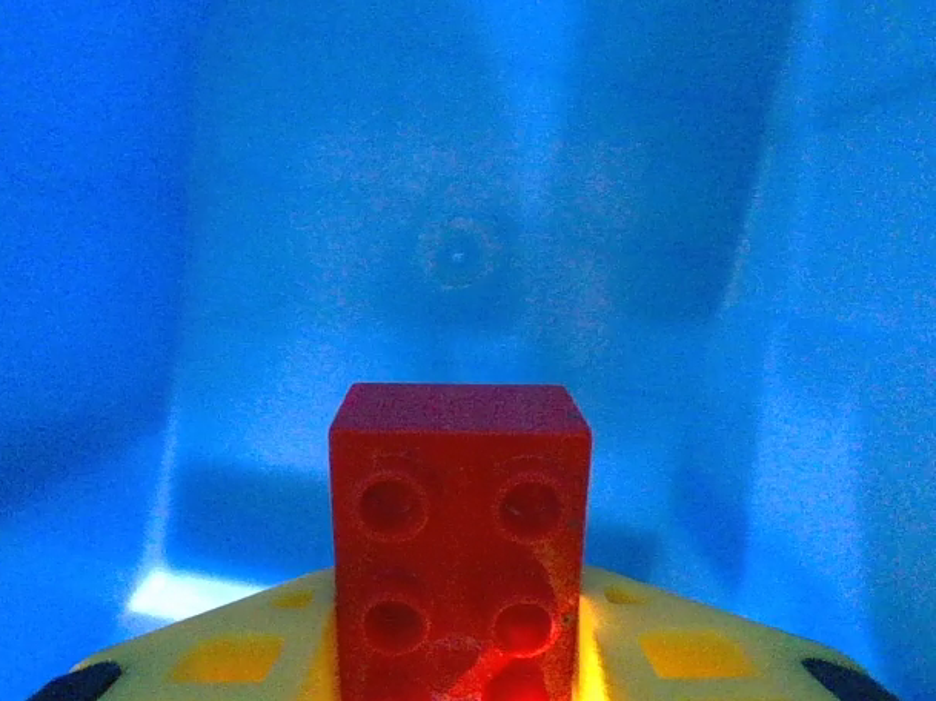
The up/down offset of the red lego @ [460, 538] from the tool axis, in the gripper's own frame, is 2 cm up.
